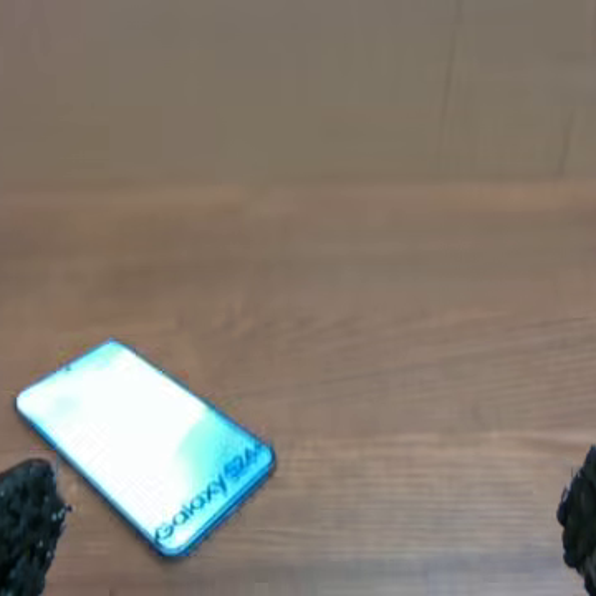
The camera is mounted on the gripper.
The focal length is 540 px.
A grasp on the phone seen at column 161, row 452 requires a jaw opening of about 74mm.
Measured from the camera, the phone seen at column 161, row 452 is 290mm away.
